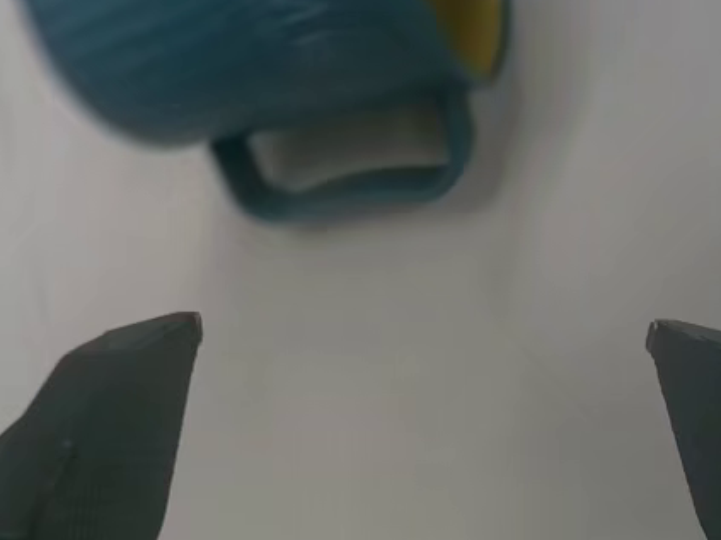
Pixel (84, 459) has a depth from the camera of 0.064 m.
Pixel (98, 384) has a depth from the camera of 0.070 m.
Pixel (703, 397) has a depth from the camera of 0.085 m.
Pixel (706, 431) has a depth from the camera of 0.085 m.
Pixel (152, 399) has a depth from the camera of 0.082 m.
